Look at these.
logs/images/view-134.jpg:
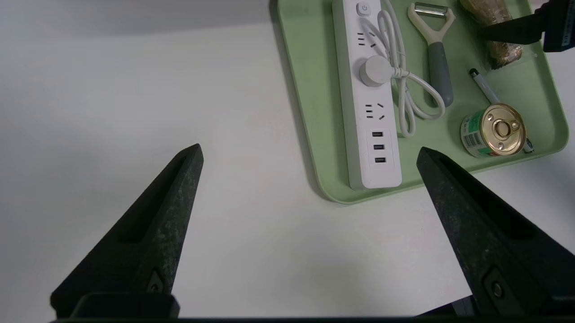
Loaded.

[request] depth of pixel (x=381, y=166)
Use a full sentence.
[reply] From the viewpoint of this photo, pixel (x=381, y=166) is 30.5 centimetres away.
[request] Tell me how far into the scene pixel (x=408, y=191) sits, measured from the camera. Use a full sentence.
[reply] The estimated depth of pixel (x=408, y=191) from the camera is 34.5 centimetres.
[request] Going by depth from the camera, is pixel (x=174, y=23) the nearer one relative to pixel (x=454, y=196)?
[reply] no
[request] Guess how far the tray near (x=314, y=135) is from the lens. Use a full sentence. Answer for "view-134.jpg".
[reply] The estimated depth of the tray near (x=314, y=135) from the camera is 32.5 centimetres.
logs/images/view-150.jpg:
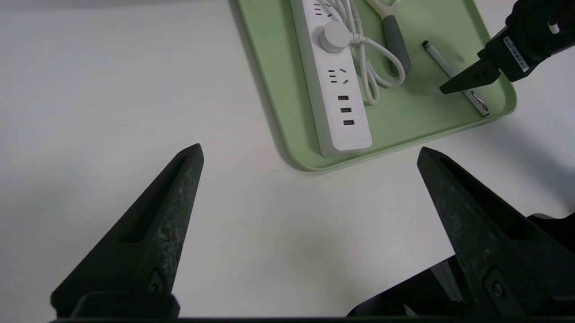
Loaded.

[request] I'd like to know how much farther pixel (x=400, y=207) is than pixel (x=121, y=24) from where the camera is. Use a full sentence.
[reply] From the viewpoint, pixel (x=400, y=207) is farther than pixel (x=121, y=24) by approximately 5.0 centimetres.
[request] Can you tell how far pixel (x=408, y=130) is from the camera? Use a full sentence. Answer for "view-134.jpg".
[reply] By my estimate, pixel (x=408, y=130) is 35.5 centimetres from the camera.
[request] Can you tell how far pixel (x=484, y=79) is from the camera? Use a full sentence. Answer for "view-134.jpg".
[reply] Pixel (x=484, y=79) appears at a camera distance of 38.9 centimetres.
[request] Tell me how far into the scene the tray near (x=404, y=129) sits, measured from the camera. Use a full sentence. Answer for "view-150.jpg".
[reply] Seen from the camera, the tray near (x=404, y=129) lies at a depth of 36.3 centimetres.
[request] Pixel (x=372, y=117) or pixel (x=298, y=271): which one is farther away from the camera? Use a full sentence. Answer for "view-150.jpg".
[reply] Depth comparison of pixel (x=372, y=117) and pixel (x=298, y=271): the farther is pixel (x=372, y=117).
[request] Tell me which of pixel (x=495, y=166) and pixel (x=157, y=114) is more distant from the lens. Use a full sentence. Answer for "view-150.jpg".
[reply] Of pixel (x=495, y=166) and pixel (x=157, y=114), the one farther from the camera is pixel (x=495, y=166).
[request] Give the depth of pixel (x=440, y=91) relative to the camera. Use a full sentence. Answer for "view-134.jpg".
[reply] Pixel (x=440, y=91) sits 35.2 centimetres from the camera.
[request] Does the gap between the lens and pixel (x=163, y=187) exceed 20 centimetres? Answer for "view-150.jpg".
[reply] no
